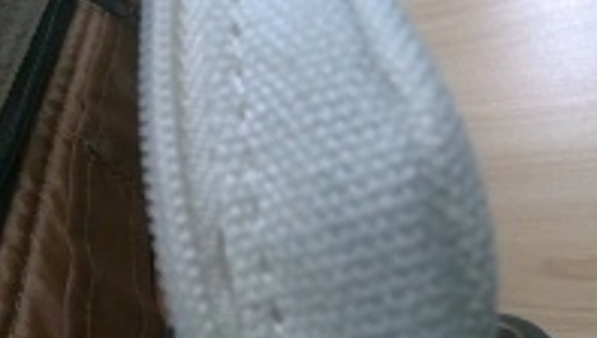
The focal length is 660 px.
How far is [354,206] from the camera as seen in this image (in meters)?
0.060

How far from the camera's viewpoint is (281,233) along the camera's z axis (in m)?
0.060

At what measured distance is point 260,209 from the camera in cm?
6.0

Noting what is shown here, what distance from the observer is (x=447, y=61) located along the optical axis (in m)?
0.263

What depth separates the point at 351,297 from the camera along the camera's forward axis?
59 millimetres

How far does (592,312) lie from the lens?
0.169 metres

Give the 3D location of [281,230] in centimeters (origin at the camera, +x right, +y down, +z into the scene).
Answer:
(-0.2, 0.6, 6.0)

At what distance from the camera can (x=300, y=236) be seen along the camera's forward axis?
2.34 inches

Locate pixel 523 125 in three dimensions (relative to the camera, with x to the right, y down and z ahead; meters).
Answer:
(0.075, -0.015, 0.226)

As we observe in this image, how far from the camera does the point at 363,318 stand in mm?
59

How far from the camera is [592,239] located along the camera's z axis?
0.608 ft
